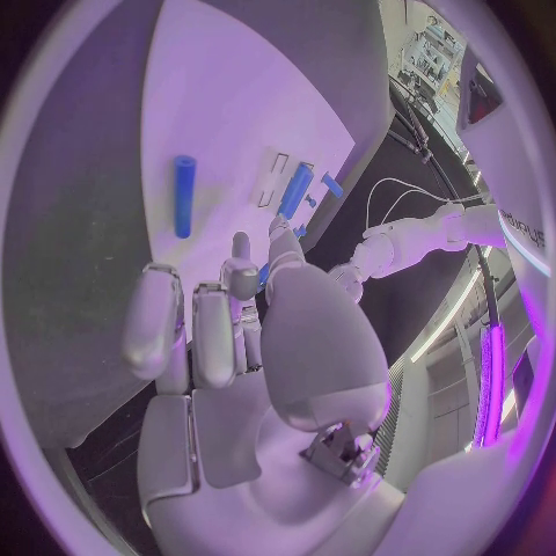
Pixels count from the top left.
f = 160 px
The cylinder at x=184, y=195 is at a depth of 0.089 meters.
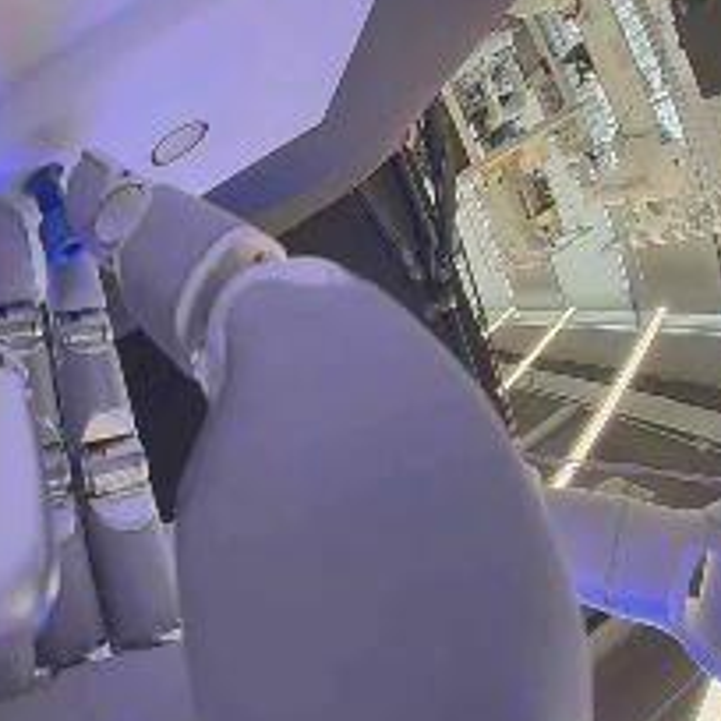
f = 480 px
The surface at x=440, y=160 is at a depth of 0.679 meters.
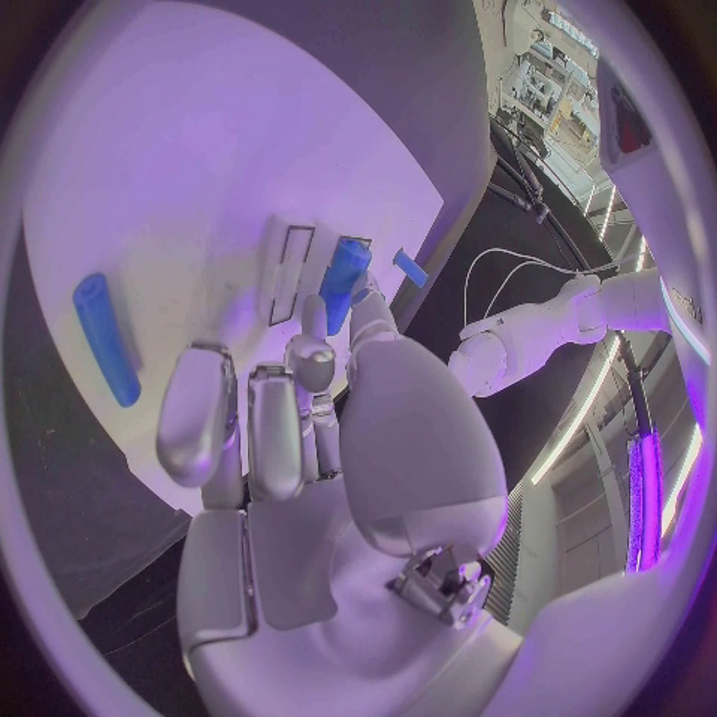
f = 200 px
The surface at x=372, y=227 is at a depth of 0.169 meters.
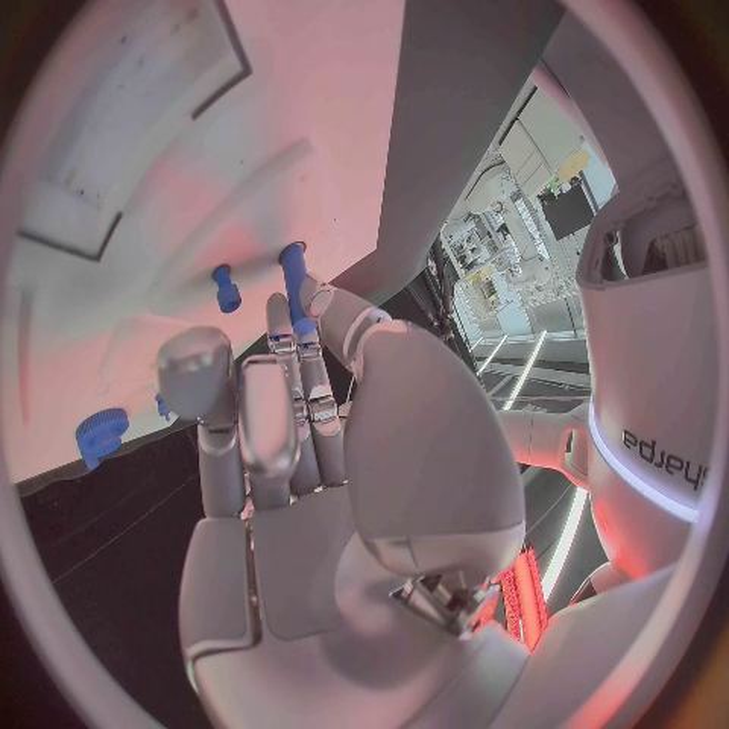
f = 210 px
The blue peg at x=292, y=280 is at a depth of 0.129 meters.
